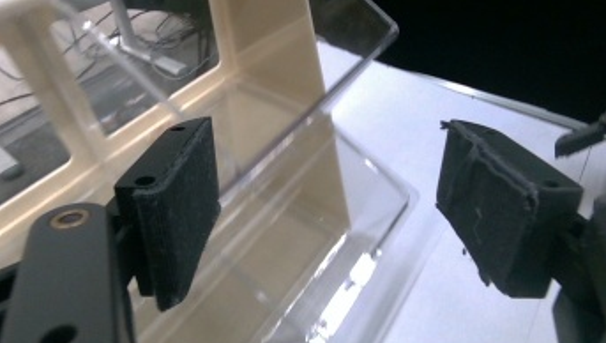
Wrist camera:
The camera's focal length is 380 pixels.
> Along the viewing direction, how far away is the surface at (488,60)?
Approx. 105.6 centimeters.
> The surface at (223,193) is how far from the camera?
Approx. 13.5 centimeters.
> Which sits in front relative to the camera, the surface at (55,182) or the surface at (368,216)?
The surface at (55,182).
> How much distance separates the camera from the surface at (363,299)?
Approx. 31.6 centimeters.
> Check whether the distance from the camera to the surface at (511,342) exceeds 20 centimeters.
Yes.
